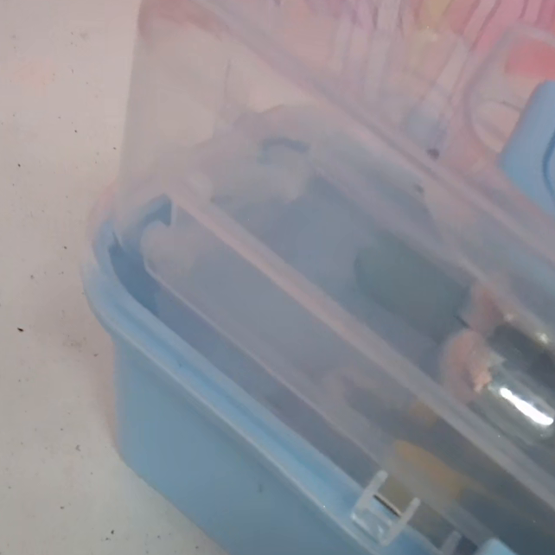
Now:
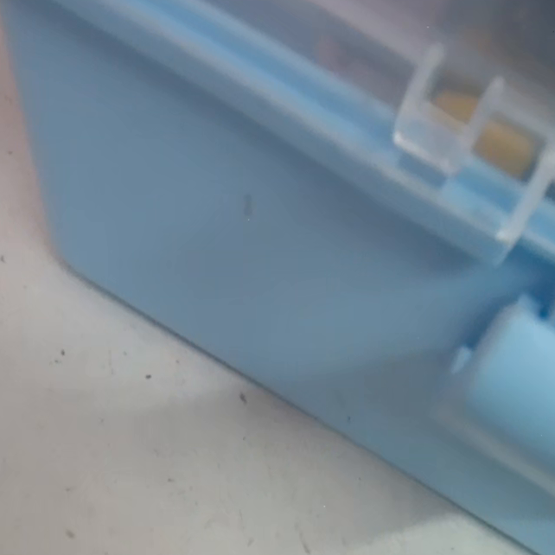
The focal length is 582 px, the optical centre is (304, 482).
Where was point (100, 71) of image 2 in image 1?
[174, 399]
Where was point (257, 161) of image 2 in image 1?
[269, 479]
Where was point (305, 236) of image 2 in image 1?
[296, 522]
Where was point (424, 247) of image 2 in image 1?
out of view
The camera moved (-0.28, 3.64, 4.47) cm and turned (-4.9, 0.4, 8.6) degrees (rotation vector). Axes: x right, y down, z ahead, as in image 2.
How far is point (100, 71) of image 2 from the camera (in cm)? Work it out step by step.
Same point in image 1: (174, 399)
Lens distortion: small, but non-square pixels can throw off triangulation
Depth by eye: about 9.4 cm
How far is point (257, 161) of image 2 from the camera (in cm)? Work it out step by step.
Same point in image 1: (269, 479)
Lens distortion: small, but non-square pixels can throw off triangulation
Depth by eye: about 9.2 cm
